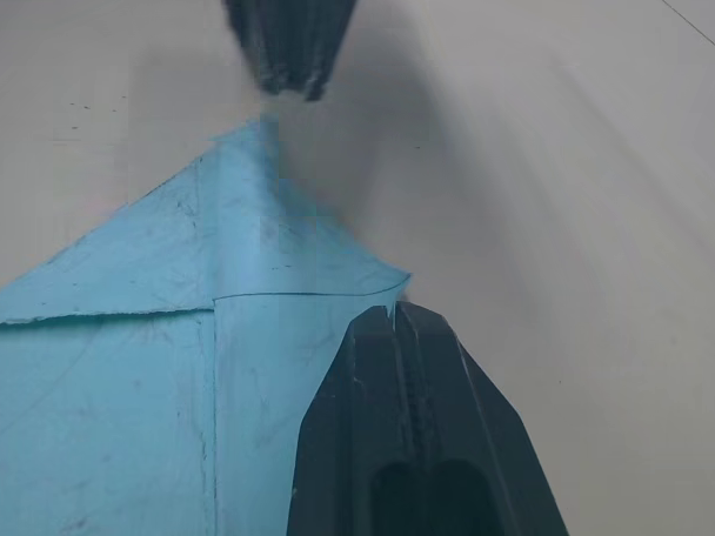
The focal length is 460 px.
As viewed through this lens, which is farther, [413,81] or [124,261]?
[413,81]

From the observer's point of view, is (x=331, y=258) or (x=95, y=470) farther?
(x=331, y=258)

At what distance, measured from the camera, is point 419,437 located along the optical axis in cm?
6.2

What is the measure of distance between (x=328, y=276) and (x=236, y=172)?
4.1cm

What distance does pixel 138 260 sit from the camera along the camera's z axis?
10.4 cm

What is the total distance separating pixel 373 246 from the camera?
0.121 metres

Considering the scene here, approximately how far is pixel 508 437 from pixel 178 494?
2.19 inches

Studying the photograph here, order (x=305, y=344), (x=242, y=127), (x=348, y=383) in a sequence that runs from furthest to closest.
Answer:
(x=242, y=127), (x=305, y=344), (x=348, y=383)

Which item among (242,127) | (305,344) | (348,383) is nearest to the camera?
(348,383)

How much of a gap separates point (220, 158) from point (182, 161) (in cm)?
1.0

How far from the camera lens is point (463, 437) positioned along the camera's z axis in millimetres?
61

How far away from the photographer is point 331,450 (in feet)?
0.199

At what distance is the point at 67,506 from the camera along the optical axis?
75 millimetres

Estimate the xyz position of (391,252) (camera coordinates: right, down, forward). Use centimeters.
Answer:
(0.9, -0.4, 12.2)

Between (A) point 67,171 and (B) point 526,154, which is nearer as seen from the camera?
(A) point 67,171

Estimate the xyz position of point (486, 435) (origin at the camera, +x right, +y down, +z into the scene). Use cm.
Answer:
(1.7, 2.3, 6.2)

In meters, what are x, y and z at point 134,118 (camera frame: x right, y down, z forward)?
(-0.066, -0.044, 0.134)

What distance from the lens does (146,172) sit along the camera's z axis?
12.2 cm

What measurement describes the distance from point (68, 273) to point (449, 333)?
0.083 metres

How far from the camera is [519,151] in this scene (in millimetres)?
169

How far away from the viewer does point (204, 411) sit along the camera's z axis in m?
0.086

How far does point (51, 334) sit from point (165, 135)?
0.067 m

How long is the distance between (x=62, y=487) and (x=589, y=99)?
0.229m
